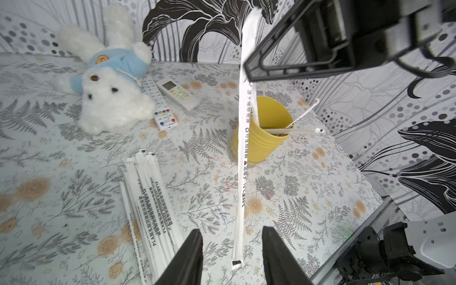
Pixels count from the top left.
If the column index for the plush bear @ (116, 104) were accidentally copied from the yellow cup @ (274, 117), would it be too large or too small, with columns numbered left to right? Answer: Too large.
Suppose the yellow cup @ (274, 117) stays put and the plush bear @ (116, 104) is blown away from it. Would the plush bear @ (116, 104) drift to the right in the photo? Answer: No.
